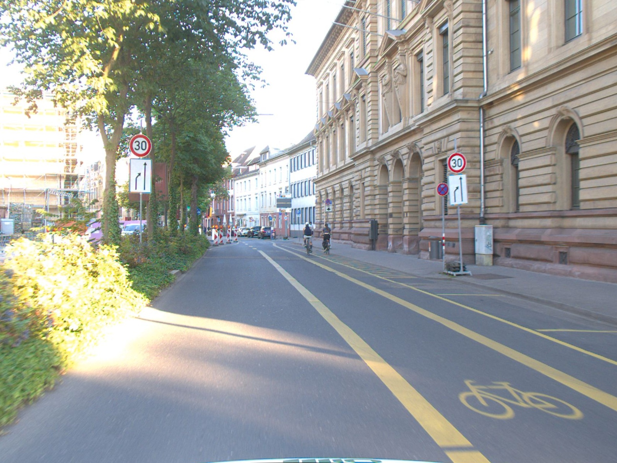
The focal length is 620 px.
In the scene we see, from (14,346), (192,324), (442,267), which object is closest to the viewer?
(14,346)

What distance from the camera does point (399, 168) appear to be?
32.9m

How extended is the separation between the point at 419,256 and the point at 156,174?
12814 mm

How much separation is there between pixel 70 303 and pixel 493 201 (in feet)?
59.9

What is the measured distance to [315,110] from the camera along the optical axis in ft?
204

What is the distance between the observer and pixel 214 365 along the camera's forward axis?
22.5ft

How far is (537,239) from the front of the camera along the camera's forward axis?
19.4 meters

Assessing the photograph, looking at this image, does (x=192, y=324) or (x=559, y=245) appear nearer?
(x=192, y=324)

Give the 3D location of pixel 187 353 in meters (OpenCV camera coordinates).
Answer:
(-1.43, 1.38, 7.40)

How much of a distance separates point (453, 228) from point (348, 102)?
77.0 ft

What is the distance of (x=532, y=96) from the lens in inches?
772

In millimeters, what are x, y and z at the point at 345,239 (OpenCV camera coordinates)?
(2868, 540, 48234)

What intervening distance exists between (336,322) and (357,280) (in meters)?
7.79

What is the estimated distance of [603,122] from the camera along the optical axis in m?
16.0

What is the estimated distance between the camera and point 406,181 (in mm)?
30645

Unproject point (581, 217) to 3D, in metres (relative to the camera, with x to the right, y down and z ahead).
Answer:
(7.44, -0.36, 17.09)

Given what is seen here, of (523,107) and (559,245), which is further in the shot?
(523,107)

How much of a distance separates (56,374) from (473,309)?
8.05m

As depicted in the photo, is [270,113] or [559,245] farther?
[270,113]

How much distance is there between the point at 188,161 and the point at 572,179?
1883 cm

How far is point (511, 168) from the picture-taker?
72.0 ft

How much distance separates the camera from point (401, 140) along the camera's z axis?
1234 inches

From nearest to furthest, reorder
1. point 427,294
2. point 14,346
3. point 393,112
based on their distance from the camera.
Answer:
point 14,346 → point 427,294 → point 393,112
